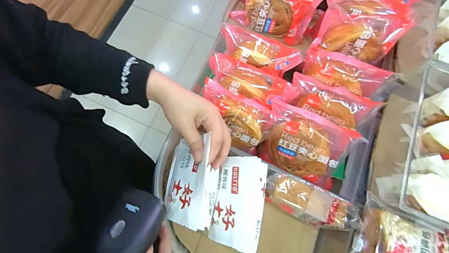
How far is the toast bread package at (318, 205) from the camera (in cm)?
39.0
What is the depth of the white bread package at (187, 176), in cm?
33.5
